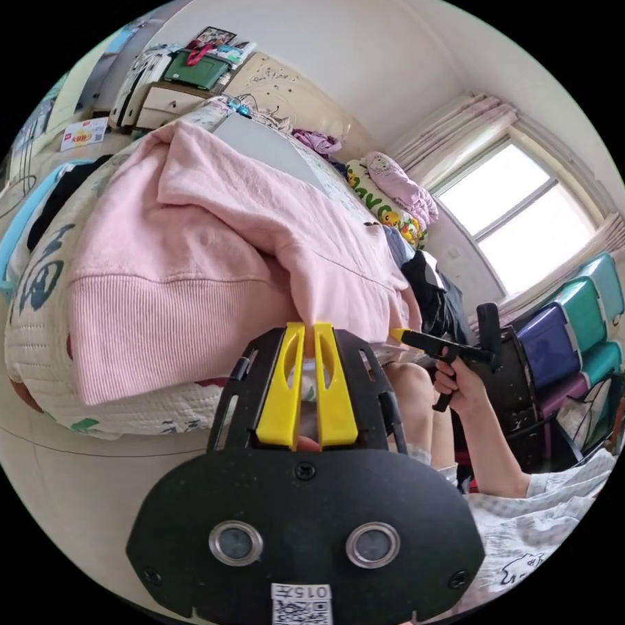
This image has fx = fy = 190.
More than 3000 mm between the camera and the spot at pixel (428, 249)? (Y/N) N
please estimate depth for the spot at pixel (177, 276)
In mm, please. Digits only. 128
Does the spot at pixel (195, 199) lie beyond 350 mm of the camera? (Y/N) N
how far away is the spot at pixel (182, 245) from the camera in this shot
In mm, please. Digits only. 139
